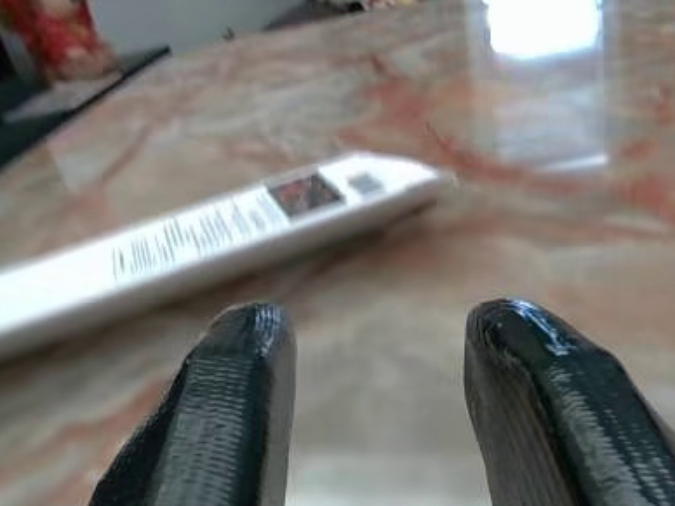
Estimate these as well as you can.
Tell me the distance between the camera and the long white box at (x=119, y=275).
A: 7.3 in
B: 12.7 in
B
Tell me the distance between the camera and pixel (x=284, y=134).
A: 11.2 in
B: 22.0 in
B
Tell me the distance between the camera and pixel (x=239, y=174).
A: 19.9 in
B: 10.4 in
A
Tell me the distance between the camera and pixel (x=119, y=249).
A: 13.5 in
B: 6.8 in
A
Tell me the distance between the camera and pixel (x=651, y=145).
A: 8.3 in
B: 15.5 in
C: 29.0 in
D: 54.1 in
B
